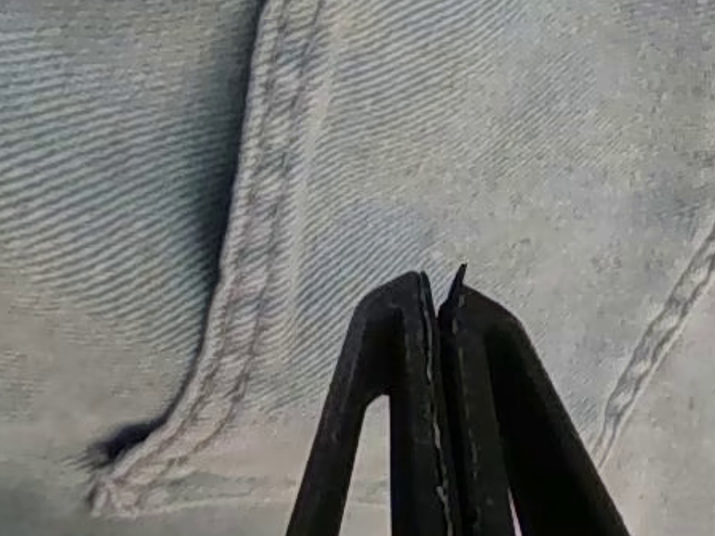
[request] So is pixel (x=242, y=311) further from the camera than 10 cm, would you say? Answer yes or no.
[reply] yes
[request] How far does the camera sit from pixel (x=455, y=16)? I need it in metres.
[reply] Looks like 0.176 m.
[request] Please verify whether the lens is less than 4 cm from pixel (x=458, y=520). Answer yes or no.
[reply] no
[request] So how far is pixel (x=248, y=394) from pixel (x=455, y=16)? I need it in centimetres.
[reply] Straight line: 7.0 cm.
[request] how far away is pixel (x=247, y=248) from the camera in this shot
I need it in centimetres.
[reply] Pixel (x=247, y=248) sits about 15.8 cm away.
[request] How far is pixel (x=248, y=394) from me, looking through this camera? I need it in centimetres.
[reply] The camera is 16.6 cm from pixel (x=248, y=394).
